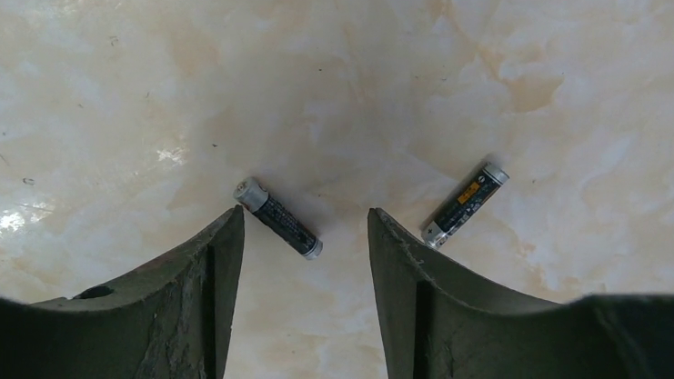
Compared with the fingertips, the small dark cylindrical battery @ 249,194 sits off to the side by 21mm left.
The forward offset of the small dark cylindrical battery @ 249,194 from the gripper's fingertips along the gripper's axis is 5mm.
